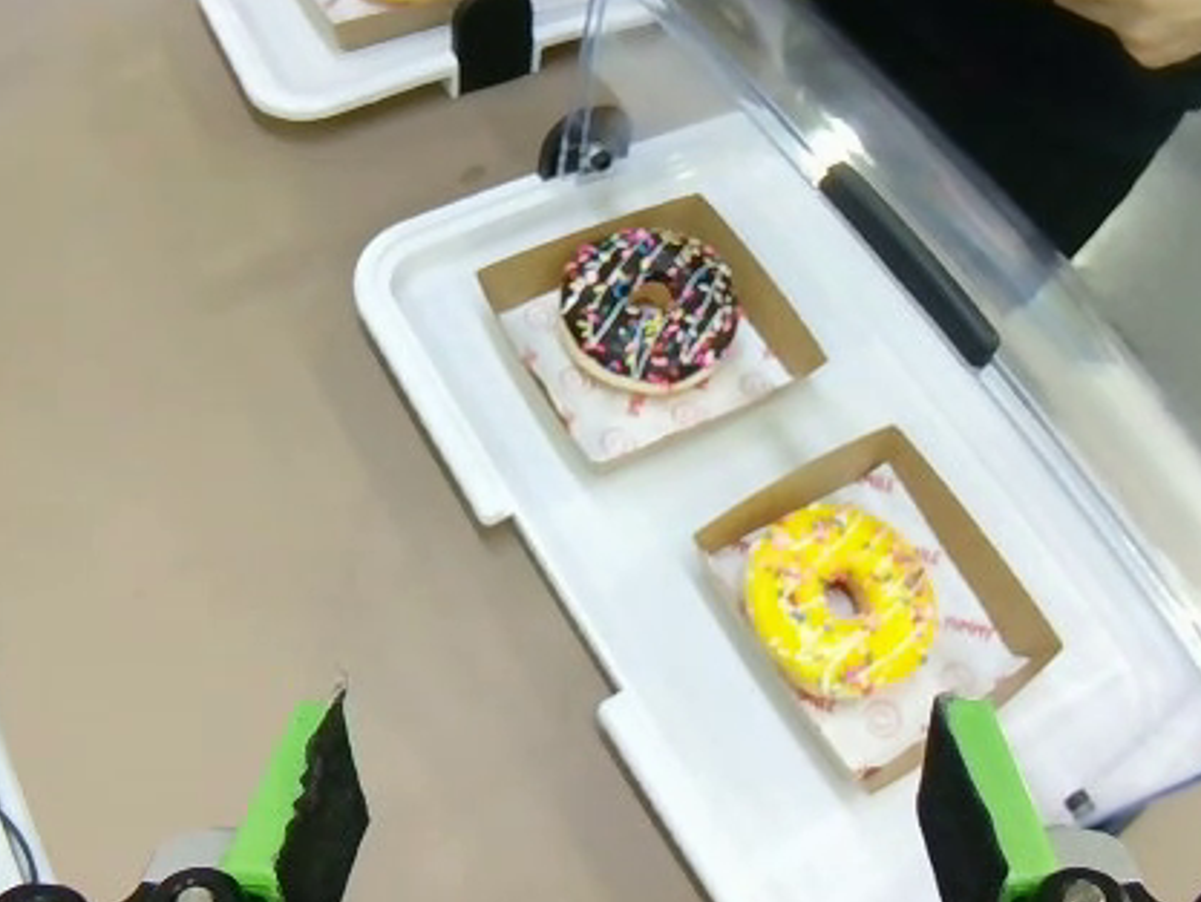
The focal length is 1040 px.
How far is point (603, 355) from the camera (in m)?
0.521
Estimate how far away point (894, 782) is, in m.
0.436
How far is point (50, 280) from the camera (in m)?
0.538
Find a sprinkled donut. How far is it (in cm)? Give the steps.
Pixel: (646, 295)
Edges: (563, 311), (738, 311)
Size in pixels = 738 − 563 = 175 px
Real size ≈ 9.0 cm
Distance from the camera = focal length × real size ÷ size in pixels = 1040 × 9.0 ÷ 175 = 53.5 cm
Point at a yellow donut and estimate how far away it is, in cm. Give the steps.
Pixel: (825, 548)
Edges: (803, 512), (878, 686)
Size in pixels = √((878 − 803)² + (686 − 512)²) = 189 px
Real size ≈ 8.7 cm
Distance from the camera = focal length × real size ÷ size in pixels = 1040 × 8.7 ÷ 189 = 47.9 cm
